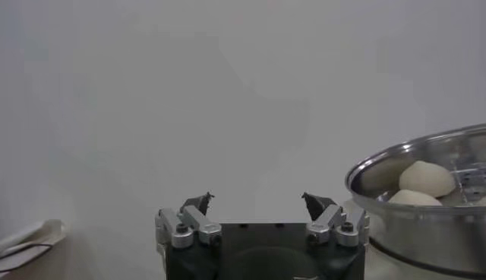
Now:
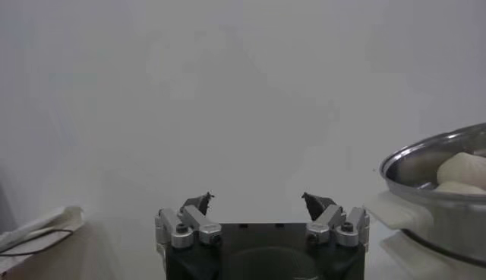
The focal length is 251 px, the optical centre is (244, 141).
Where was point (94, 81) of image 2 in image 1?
[73, 94]
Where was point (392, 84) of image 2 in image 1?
[362, 94]
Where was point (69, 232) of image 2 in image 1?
[48, 246]
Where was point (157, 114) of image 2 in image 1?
[137, 126]
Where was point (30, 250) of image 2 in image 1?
[6, 268]
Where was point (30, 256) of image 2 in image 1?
[7, 273]
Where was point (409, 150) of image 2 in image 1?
[371, 160]
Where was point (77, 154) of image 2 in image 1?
[56, 167]
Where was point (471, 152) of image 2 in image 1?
[428, 160]
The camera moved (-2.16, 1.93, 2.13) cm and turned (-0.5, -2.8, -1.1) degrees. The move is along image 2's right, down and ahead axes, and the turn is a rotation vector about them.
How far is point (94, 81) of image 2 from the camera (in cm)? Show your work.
Same point in image 1: (73, 94)
Lens distortion: small
Corrected for the turn = (73, 94) rotated by (0.5, 2.8, 1.1) degrees = (91, 90)
Disparity in y = 90 - 81 = 9 px, too small to triangulate
Depth: about 63.6 cm
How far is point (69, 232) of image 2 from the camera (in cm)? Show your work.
Same point in image 1: (48, 246)
Lens distortion: small
Corrected for the turn = (48, 246) rotated by (0.5, 2.8, 1.1) degrees = (66, 236)
Disparity in y = 236 - 232 = 4 px, too small to triangulate
Depth: about 59.5 cm
